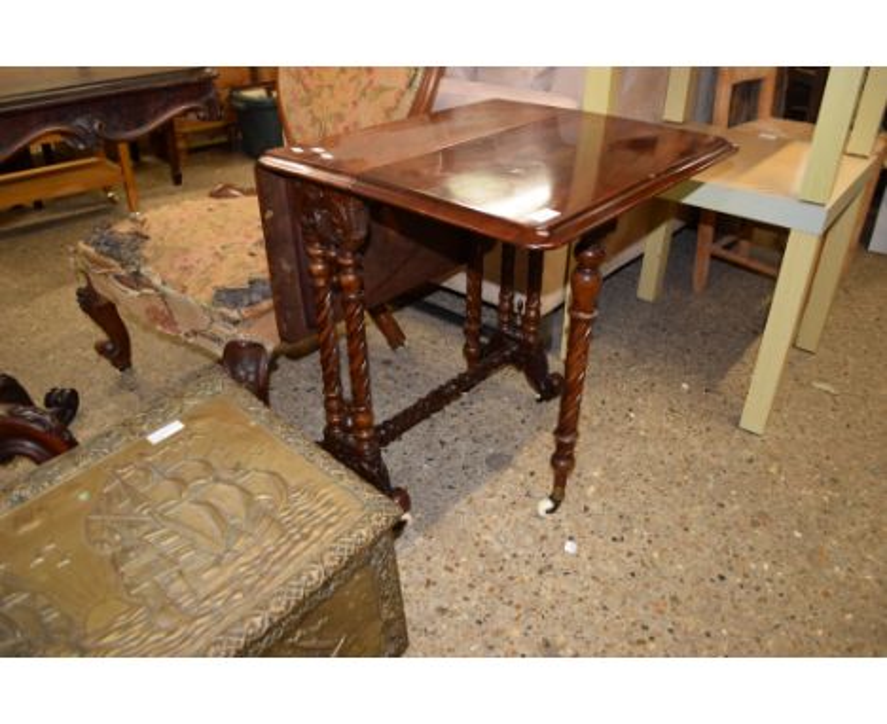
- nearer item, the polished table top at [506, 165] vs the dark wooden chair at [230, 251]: the polished table top
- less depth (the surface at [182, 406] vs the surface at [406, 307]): the surface at [182, 406]
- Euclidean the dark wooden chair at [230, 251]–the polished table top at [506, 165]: 0.85 metres
